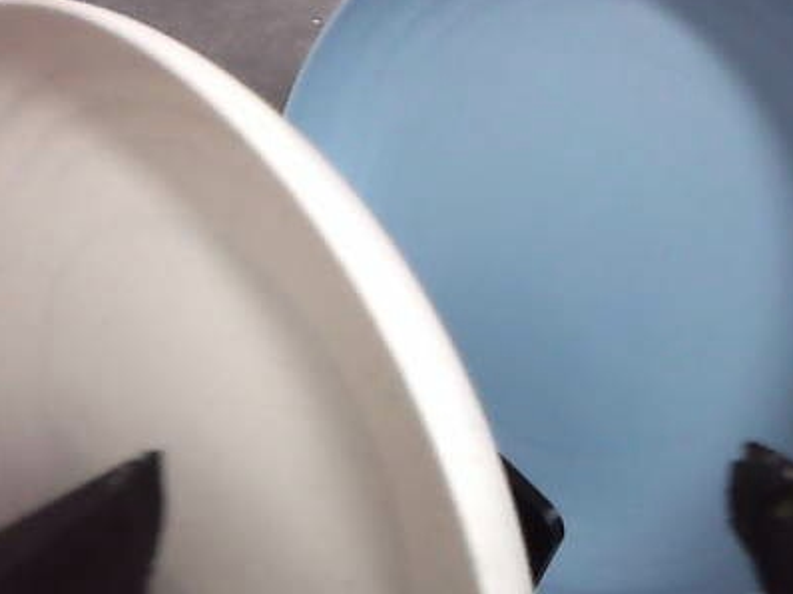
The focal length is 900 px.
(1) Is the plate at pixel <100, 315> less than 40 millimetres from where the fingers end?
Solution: no
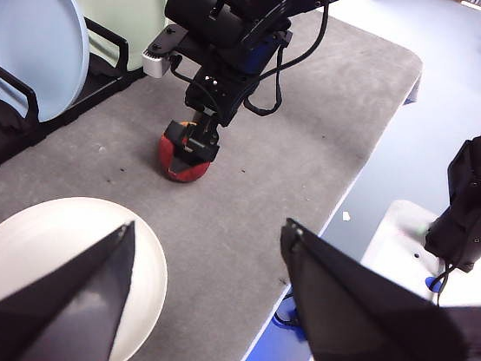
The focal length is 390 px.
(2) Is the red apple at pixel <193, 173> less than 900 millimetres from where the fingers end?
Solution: yes
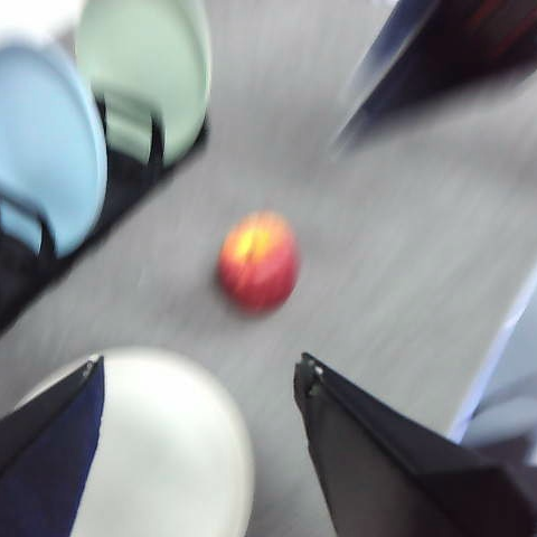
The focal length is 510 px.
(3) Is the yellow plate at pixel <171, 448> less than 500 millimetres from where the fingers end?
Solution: yes
